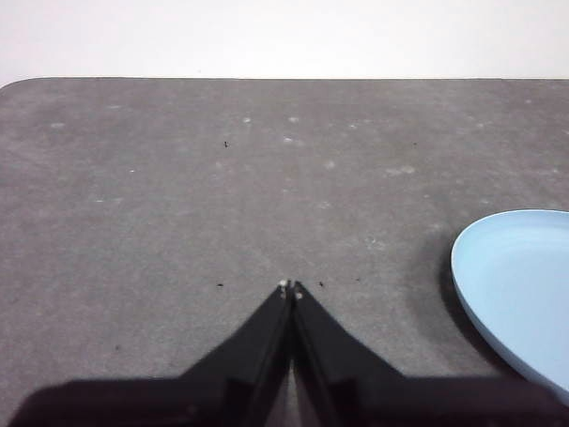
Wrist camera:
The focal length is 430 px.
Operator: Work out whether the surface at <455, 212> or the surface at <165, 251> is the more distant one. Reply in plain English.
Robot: Of the surface at <455, 212> and the surface at <165, 251>, the one sitting further away is the surface at <455, 212>.
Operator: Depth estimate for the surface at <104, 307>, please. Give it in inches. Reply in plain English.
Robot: From the lens, the surface at <104, 307> is about 11.3in away.
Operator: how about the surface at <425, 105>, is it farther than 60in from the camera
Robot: No.
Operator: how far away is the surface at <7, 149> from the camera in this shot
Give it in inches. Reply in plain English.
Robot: From the lens, the surface at <7, 149> is about 19.0in away.
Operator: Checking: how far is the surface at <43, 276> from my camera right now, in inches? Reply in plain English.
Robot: The estimated depth of the surface at <43, 276> from the camera is 12.2in.
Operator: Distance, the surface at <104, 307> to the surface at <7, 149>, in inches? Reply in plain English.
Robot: The segment joining the surface at <104, 307> and the surface at <7, 149> has a length of 12.0in.
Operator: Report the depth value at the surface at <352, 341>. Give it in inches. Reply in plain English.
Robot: The surface at <352, 341> appears at a camera distance of 3.7in.
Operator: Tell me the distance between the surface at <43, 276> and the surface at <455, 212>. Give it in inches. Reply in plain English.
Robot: The distance separating the surface at <43, 276> and the surface at <455, 212> is roughly 13.8in.
